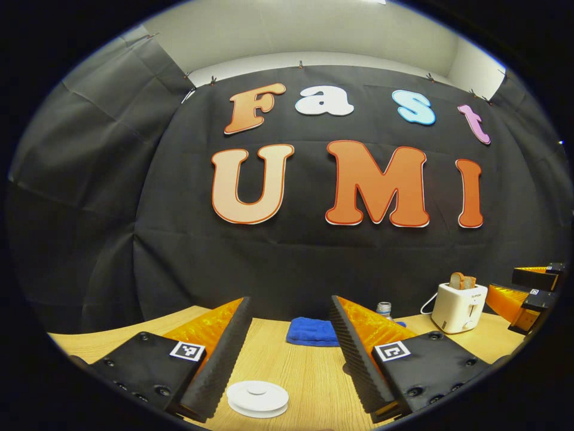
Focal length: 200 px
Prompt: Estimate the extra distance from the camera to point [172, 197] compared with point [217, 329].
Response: 57 cm.

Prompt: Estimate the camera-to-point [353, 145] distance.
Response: 59 cm.

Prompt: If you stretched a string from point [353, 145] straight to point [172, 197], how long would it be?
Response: 72 cm.

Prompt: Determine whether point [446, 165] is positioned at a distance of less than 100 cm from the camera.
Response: Yes.

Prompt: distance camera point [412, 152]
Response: 55 cm.

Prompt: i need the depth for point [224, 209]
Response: 66 cm.

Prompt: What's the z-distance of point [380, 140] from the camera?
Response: 59 cm.

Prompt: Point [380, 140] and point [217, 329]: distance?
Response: 74 cm.

